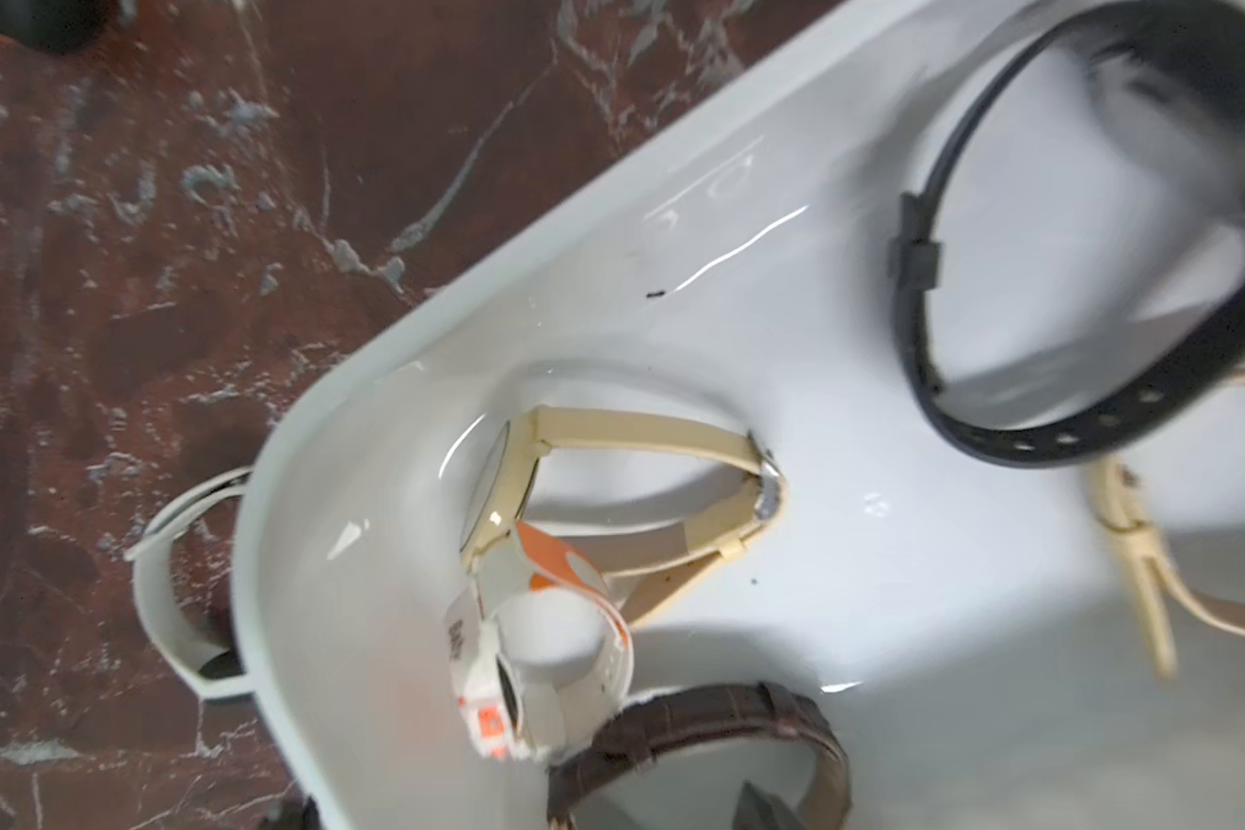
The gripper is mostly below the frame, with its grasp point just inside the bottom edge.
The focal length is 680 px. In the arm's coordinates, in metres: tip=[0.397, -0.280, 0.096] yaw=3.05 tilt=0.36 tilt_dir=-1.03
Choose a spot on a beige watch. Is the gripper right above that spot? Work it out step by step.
Beige watch: pixel (664, 557)
Where the gripper would land: (597, 584)
Offset right in the picture: about 0.018 m
Offset up in the picture: about 0.014 m
Picture right, in the arm's axes = (cos(yaw), sin(yaw)) = (cos(3.05), sin(3.05)) = (-0.996, 0.091)
Picture up, in the arm's axes = (-sin(yaw), cos(yaw)) = (-0.091, -0.996)
Move = offset right * picture right + offset up * picture up = 0.018 * (-0.996, 0.091) + 0.014 * (-0.091, -0.996) = (-0.019, -0.012) m
Target = tip + move = (0.397, -0.280) + (-0.019, -0.012) = (0.378, -0.292) m
Length of the move = sqrt((-0.019)^2 + (-0.012)^2) = 0.022 m
Lined up (within 0.02 m)? 0.022 >= 0.02, so no
